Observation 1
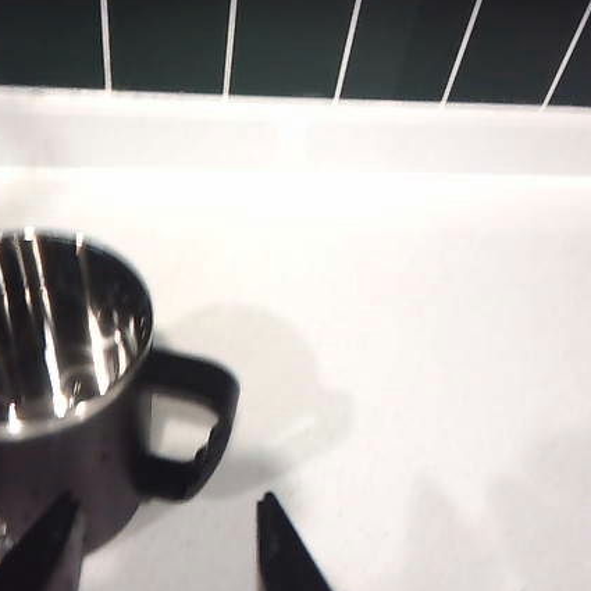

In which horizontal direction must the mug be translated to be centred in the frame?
right
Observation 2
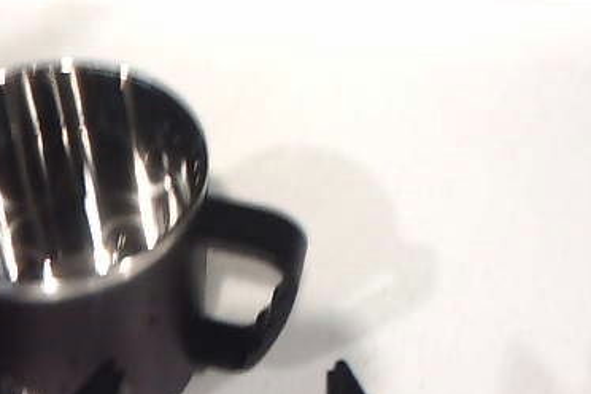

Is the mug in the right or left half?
left
